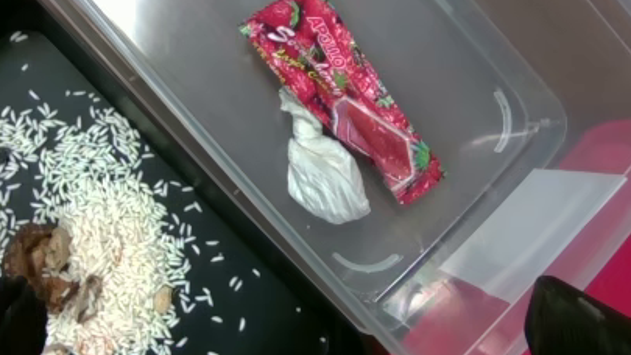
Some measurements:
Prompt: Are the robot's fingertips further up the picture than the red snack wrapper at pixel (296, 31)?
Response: No.

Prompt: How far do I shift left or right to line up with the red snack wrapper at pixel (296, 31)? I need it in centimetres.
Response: 0.6 centimeters to the right, roughly.

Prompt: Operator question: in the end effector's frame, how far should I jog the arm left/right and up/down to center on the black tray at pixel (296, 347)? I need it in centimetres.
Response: It's 0.6 centimeters to the right and 16.0 centimeters down in the gripper's frame.

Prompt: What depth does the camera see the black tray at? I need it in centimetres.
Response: Roughly 27.7 centimeters.

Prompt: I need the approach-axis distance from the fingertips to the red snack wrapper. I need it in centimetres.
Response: About 20.3 centimeters, forward only.

